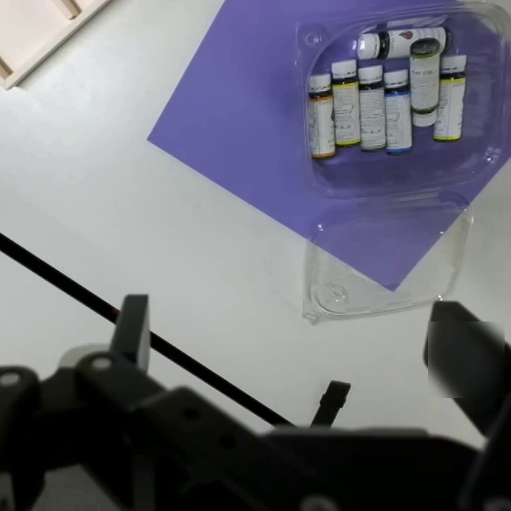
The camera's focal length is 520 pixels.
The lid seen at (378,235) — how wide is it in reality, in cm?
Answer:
17.4 centimeters
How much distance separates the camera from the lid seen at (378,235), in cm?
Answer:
56.5 centimeters
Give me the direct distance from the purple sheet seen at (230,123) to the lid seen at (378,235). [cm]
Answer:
20.3 centimeters
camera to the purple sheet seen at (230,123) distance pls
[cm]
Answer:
51.4 centimeters
